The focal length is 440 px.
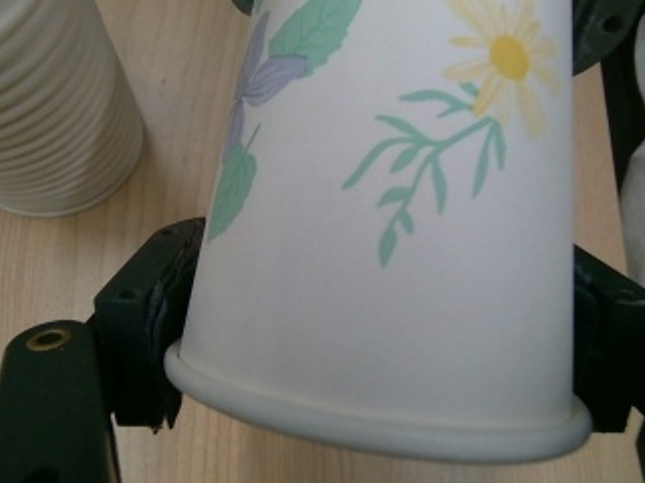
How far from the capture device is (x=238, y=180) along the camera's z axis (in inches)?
2.74

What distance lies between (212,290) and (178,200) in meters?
0.12

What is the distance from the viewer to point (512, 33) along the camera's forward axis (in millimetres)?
63

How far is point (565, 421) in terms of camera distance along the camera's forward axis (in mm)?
63

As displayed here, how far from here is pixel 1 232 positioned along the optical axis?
0.17m

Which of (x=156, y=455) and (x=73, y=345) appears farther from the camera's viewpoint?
(x=156, y=455)

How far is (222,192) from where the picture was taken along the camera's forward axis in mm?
73

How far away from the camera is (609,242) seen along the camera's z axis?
21.2 centimetres

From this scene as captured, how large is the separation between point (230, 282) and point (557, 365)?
0.162 ft

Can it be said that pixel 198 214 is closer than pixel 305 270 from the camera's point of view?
No

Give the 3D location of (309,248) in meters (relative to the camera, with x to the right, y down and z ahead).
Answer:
(-0.002, 0.001, 0.061)

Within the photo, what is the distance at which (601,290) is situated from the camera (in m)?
0.08

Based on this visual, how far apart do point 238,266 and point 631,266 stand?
8.76 inches

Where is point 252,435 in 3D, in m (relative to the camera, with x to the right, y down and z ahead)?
(-0.027, 0.074, 0.165)

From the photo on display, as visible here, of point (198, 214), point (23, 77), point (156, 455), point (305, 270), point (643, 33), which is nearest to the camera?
point (305, 270)

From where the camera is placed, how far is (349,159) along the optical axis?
6.1cm

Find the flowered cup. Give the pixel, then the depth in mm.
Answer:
[402, 252], 58 mm

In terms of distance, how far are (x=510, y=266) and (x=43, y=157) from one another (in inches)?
5.24
